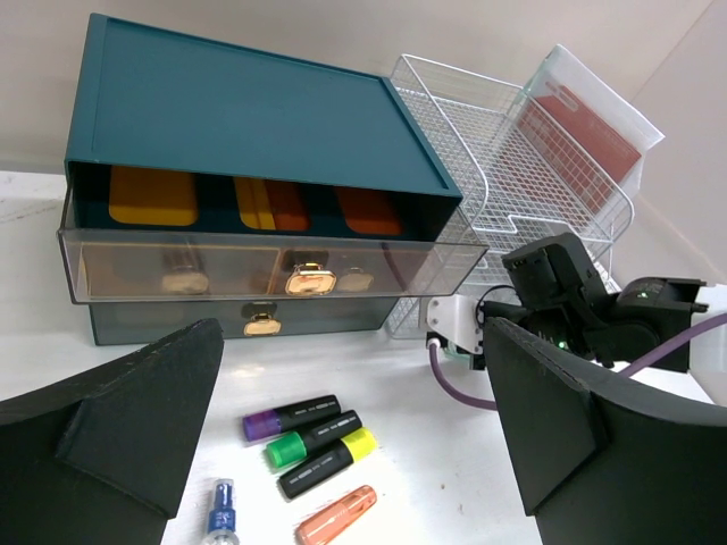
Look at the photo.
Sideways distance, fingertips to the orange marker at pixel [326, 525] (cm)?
3.1 cm to the left
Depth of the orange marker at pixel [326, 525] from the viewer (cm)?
40.2 cm
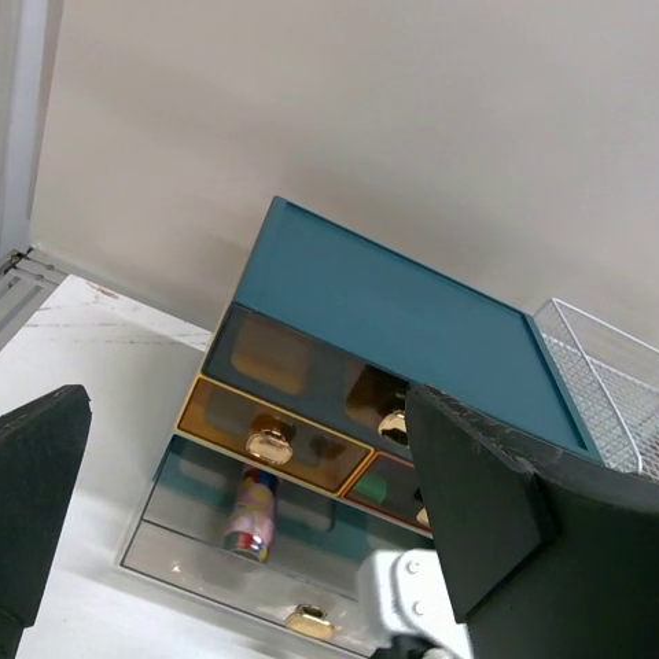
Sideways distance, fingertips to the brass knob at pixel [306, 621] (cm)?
4.1 cm to the right
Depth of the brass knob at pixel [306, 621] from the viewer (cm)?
43.0 cm
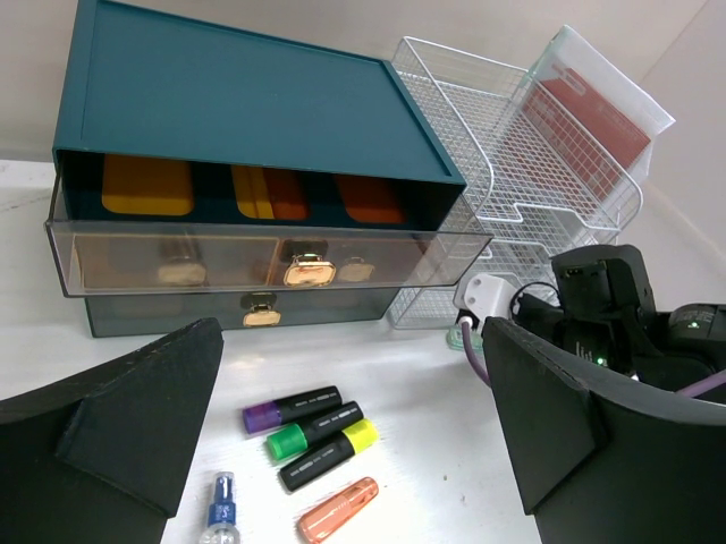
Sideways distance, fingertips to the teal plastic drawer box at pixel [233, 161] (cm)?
9.1 cm to the left
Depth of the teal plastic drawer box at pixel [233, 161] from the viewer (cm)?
32.5 cm
